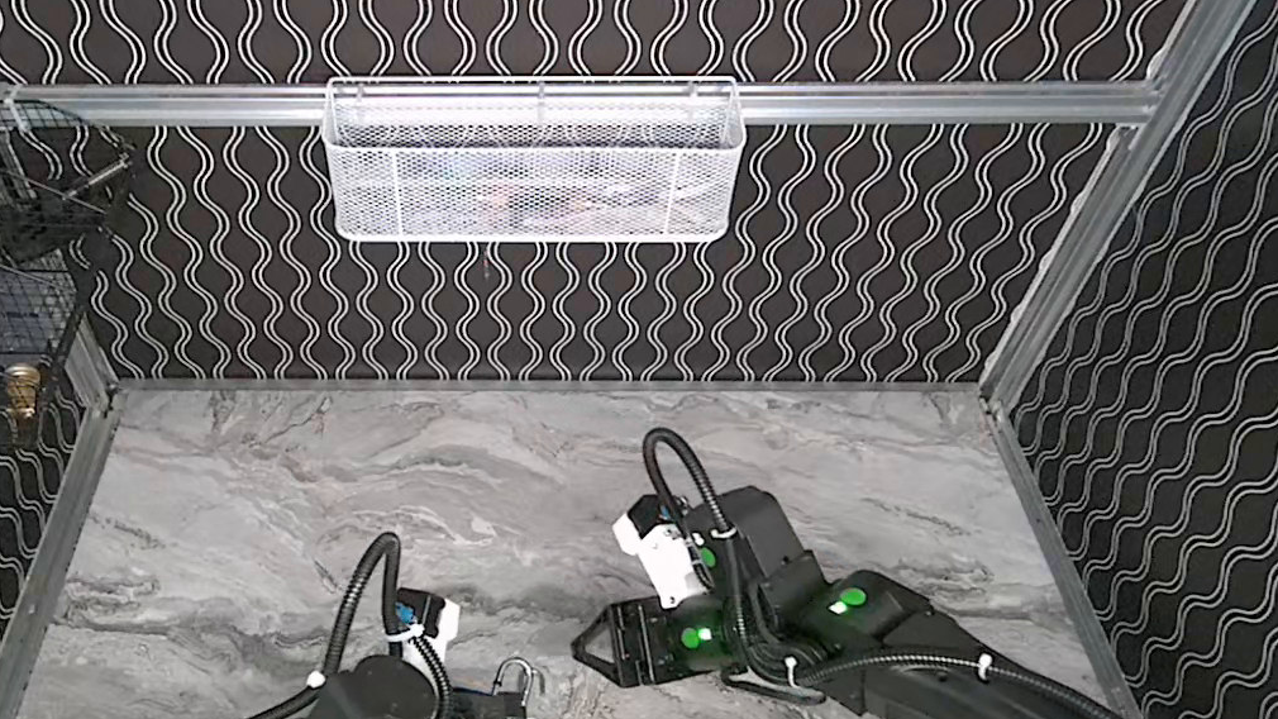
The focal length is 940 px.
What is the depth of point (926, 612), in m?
0.583
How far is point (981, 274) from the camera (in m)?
1.128
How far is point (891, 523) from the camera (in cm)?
109.2
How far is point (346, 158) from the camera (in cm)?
86.5
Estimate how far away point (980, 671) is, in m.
0.526
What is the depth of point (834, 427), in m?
1.188
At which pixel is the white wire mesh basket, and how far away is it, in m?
(534, 144), 0.602 m
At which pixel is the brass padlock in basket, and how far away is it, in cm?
(23, 379), 82.8 cm
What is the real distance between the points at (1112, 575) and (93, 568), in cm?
112.1
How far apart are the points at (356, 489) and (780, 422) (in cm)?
53.6
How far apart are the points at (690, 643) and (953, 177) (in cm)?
66.3
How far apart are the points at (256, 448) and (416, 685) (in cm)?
63.6
